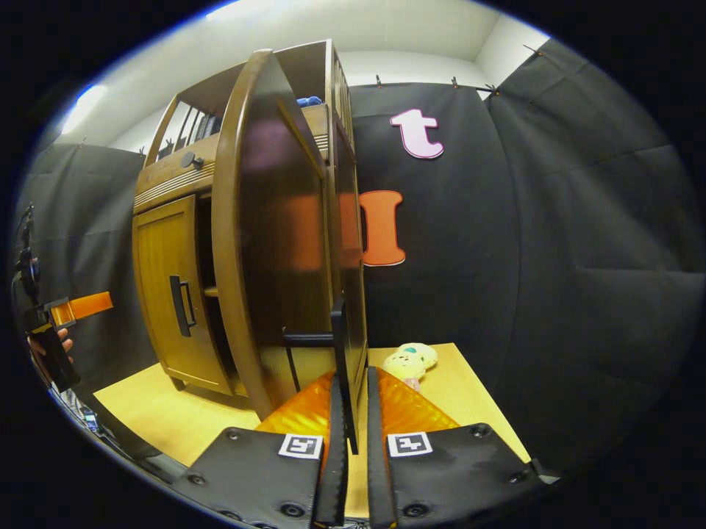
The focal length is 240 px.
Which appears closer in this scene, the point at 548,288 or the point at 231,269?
the point at 231,269

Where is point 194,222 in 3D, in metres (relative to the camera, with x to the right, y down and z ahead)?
(-0.326, -0.101, 0.398)

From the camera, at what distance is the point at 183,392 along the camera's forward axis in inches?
19.15

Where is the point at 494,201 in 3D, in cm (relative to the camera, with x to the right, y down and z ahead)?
(59.3, -30.3, 82.6)

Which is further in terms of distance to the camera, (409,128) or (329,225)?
(409,128)

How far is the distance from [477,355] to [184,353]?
3.606 feet

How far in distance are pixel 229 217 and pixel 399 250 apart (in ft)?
2.756

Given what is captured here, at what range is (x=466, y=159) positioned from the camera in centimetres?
83.1

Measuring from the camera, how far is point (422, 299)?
91.4 cm

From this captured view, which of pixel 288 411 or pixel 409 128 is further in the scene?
pixel 409 128

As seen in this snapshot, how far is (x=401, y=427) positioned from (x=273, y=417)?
0.182 feet

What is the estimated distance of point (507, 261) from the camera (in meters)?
0.832

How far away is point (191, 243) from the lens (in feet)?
1.317

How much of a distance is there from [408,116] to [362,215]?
585 millimetres

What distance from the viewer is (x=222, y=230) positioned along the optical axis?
10.2 centimetres

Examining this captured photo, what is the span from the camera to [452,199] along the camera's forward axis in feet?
2.820

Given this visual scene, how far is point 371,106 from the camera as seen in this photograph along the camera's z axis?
86.1 centimetres

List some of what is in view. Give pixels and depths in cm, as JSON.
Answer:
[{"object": "small plush toy", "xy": [412, 361], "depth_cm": 63.0}]
